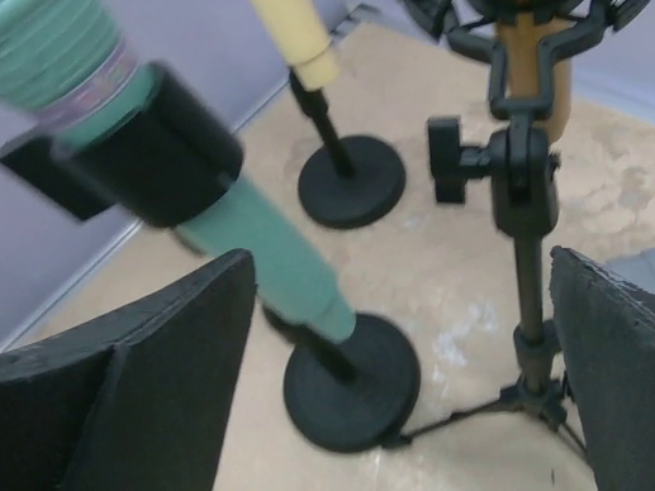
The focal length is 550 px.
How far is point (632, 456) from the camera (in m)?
0.097
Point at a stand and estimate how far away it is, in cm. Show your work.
Pixel: (352, 382)
Edge pixels: (284, 380), (420, 386)
Size in the image = sqrt((420 - 284)**2 + (386 - 380)**2) = 136 px
Physical size ~ 10.8 cm
Depth = focal length * physical size / size in the image = 550 * 10.8 / 136 = 43.7 cm
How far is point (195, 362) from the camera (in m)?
0.103
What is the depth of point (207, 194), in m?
0.180
